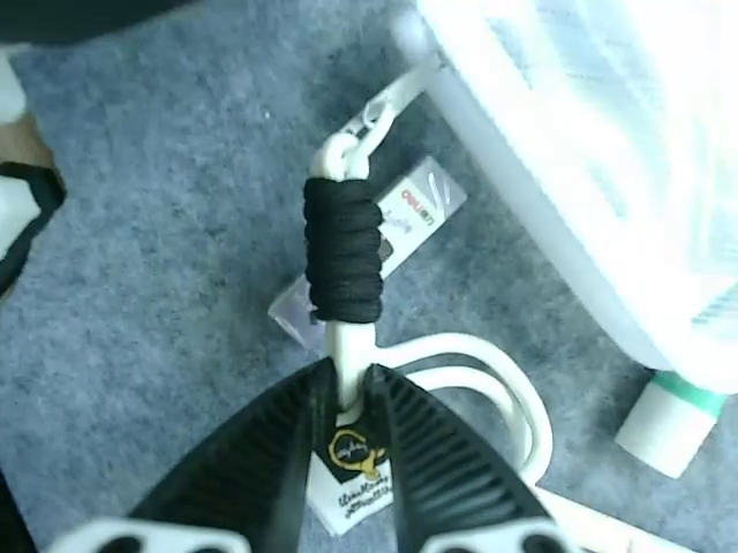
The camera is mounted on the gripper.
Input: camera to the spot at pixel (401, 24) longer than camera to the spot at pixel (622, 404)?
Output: no
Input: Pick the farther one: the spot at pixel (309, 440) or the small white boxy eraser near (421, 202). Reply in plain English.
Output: When the spot at pixel (309, 440) and the small white boxy eraser near (421, 202) are compared by camera distance, the farther is the small white boxy eraser near (421, 202).
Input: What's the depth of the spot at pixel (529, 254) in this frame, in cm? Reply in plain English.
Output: The depth at the spot at pixel (529, 254) is 15.8 cm.
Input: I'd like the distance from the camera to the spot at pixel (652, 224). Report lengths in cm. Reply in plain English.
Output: From where the picture was taken, the spot at pixel (652, 224) is about 15.7 cm away.
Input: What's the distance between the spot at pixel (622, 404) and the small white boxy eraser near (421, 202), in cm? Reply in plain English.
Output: Measured in 3D, the distance from the spot at pixel (622, 404) to the small white boxy eraser near (421, 202) is 9.6 cm.
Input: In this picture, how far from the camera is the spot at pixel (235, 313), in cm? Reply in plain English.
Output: The z-distance from the camera to the spot at pixel (235, 313) is 15.5 cm.
